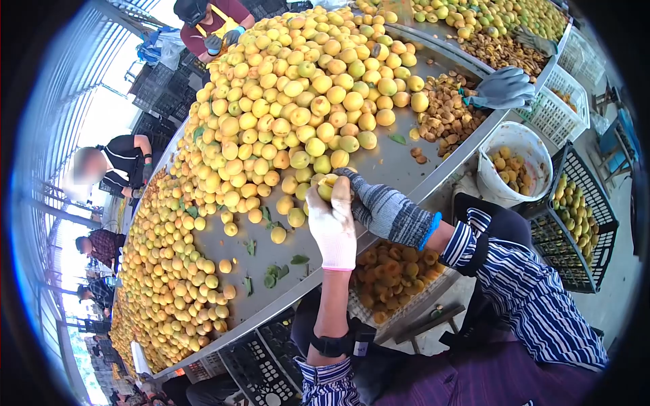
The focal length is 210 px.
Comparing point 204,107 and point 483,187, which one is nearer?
point 204,107

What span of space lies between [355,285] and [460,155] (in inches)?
21.92

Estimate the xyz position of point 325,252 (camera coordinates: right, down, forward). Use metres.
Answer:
(-0.007, 0.060, 0.289)

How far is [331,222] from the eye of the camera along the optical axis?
279mm

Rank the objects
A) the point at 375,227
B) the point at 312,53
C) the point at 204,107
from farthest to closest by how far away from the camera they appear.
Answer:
the point at 204,107
the point at 312,53
the point at 375,227

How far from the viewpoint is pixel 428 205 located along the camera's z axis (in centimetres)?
75.5

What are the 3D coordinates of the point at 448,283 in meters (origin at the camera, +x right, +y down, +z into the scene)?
(0.299, 0.187, 0.444)

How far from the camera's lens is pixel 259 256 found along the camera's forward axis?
1.702ft

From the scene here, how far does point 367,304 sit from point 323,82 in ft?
2.301

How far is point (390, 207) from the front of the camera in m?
0.258

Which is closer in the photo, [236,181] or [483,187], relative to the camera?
[236,181]

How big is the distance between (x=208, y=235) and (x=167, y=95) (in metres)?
1.954

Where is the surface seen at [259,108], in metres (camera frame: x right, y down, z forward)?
(-0.179, -0.252, 0.453)

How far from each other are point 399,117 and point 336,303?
0.440 meters

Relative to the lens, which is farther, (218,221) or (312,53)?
(218,221)

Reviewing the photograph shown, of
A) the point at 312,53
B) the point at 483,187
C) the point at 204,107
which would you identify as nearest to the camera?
the point at 312,53

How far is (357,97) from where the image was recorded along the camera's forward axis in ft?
1.398

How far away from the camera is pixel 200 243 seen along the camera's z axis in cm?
62.9

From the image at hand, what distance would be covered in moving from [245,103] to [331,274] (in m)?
0.458

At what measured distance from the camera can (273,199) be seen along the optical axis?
21.53 inches

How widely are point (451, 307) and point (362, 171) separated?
619 mm

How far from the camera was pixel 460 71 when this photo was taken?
0.397 metres

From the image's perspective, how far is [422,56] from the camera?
0.454 meters
